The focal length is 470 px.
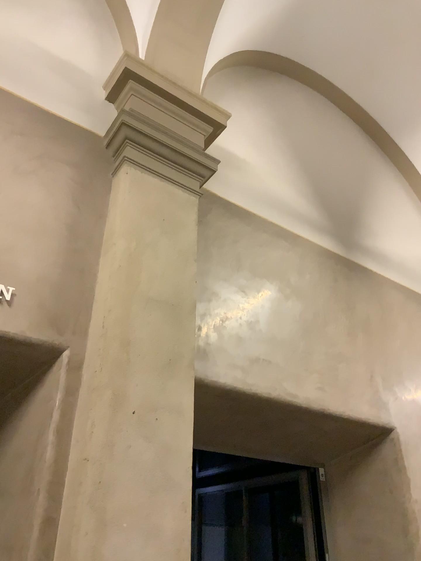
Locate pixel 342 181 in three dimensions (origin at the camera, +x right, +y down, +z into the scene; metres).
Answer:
(1.36, -0.96, 4.82)

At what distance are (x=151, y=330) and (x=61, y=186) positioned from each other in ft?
3.33

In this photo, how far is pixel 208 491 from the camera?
4445mm

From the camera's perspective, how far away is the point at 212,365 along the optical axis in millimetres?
2779

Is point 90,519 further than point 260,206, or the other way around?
point 260,206

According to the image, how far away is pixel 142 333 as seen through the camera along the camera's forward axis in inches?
92.5

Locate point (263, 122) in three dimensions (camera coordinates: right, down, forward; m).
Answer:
(0.51, -1.44, 4.43)

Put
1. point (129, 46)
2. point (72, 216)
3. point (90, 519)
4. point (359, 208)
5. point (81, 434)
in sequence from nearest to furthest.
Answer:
point (90, 519) < point (81, 434) < point (72, 216) < point (129, 46) < point (359, 208)

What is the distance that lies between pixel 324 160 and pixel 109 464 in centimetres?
380

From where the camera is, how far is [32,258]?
7.76 ft

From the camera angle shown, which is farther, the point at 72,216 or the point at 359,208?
the point at 359,208

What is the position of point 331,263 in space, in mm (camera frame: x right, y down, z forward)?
(1046, -102, 4027)

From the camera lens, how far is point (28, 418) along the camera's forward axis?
7.27 ft

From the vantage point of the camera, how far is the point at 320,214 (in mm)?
4281

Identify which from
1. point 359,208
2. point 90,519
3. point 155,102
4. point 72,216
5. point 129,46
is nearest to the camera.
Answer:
point 90,519

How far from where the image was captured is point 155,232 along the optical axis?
8.93ft

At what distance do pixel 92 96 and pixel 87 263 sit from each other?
1.31m

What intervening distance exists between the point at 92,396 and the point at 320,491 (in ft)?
7.65

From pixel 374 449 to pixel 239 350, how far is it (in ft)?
4.80

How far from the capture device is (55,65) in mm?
3100

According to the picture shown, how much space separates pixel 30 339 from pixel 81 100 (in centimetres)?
171

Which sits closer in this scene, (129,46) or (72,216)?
(72,216)

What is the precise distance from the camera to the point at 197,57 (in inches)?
144
